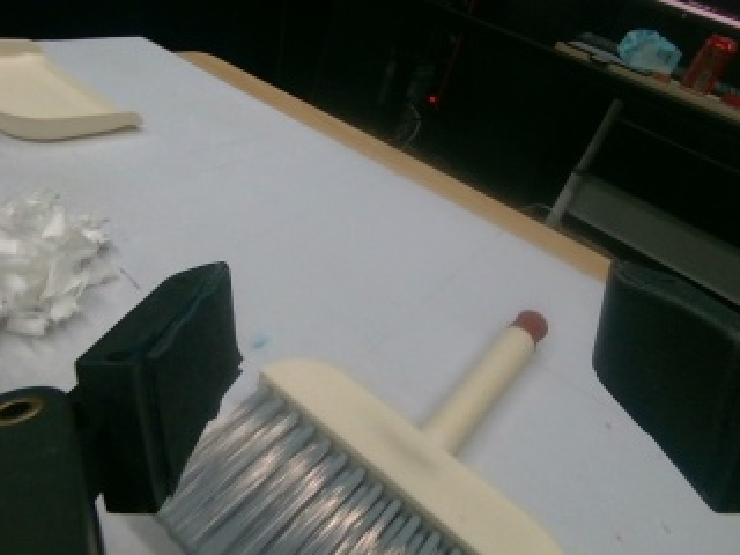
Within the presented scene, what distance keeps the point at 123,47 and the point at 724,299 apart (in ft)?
5.46

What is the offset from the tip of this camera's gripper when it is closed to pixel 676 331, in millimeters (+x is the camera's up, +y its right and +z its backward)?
(-2, 38, 34)

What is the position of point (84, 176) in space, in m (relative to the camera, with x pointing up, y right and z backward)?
(0.072, -0.203, -0.358)

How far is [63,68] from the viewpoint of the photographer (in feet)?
1.62

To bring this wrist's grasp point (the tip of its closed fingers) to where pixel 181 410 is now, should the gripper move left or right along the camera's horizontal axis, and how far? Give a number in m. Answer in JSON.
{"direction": "left", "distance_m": 0.038}

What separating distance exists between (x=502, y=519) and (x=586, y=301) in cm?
24.1

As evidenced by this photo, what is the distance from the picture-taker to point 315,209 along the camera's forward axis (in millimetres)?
403

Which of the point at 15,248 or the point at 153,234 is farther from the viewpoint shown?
the point at 153,234

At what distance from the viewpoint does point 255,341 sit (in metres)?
0.28

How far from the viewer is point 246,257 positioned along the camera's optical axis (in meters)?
0.33

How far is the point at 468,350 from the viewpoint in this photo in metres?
0.32

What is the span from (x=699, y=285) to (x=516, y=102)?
0.83m

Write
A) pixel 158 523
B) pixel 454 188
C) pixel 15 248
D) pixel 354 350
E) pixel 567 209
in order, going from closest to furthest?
pixel 158 523 < pixel 15 248 < pixel 354 350 < pixel 454 188 < pixel 567 209

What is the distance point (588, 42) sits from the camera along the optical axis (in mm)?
1270

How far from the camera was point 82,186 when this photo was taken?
0.35 meters

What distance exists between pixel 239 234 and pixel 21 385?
0.537ft

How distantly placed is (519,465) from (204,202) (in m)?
0.28

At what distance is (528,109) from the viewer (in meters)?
1.69

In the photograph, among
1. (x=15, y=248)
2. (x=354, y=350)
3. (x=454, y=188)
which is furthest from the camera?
(x=454, y=188)

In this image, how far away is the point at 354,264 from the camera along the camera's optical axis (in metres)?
0.36

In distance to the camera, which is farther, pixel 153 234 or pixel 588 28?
pixel 588 28

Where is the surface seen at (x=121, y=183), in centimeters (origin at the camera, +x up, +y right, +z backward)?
(6.7, -17.9, -36.3)

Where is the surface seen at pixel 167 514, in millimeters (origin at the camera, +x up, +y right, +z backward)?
(-86, -73, -181)

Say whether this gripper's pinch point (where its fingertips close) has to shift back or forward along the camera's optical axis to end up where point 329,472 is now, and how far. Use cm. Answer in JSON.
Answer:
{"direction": "forward", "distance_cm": 9.4}

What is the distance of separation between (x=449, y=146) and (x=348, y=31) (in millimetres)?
612

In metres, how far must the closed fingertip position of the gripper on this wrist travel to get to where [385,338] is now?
0.19

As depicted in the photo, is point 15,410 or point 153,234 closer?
point 15,410
